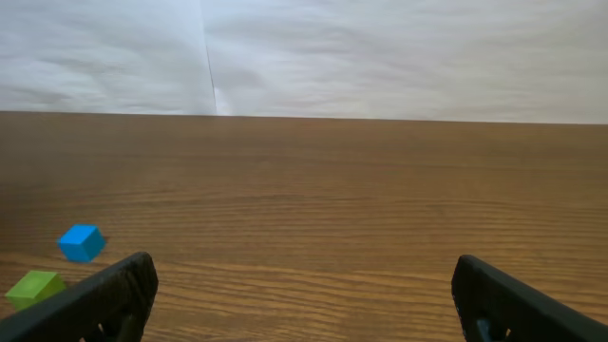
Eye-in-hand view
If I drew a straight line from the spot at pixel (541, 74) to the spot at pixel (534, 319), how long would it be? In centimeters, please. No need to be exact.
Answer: 65 centimeters
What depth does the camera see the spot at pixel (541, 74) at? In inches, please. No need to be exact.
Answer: 22 inches
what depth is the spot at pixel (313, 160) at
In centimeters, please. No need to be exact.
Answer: 50 centimeters
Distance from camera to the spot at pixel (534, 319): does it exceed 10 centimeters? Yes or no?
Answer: no
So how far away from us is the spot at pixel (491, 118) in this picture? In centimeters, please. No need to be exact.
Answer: 61 centimeters
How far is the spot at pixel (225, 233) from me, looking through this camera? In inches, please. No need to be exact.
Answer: 14 inches
